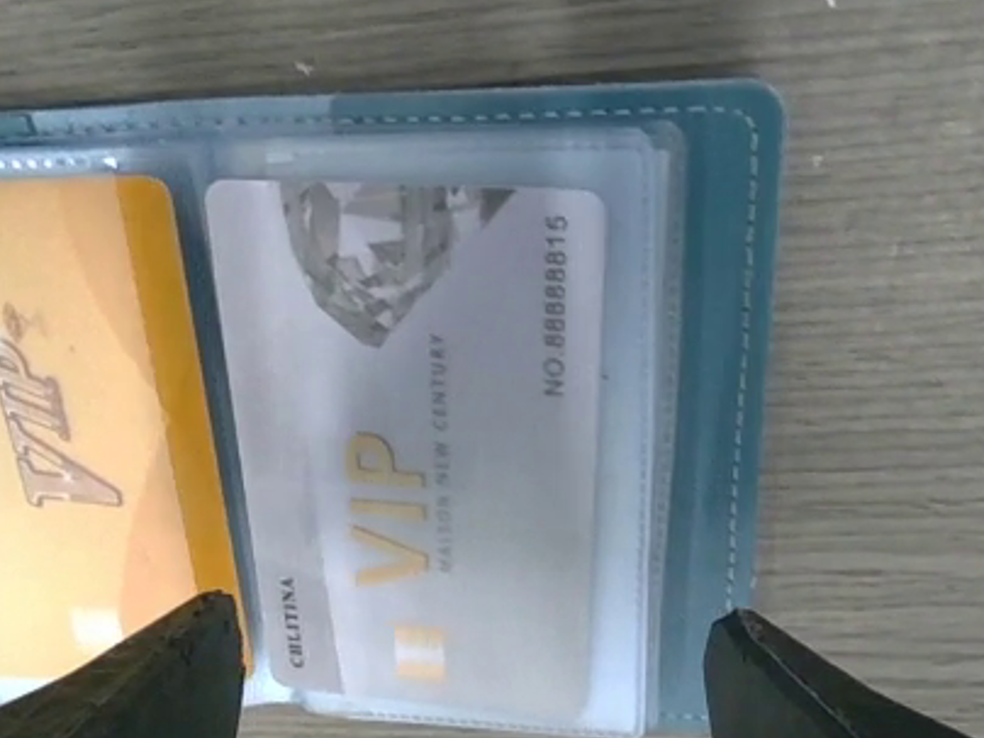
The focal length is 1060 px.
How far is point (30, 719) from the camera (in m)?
0.099
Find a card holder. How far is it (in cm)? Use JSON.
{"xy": [310, 351], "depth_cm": 15.0}
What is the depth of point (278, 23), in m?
0.141
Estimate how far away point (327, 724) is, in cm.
20.1
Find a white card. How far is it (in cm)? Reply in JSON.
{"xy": [412, 291], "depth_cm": 14.3}
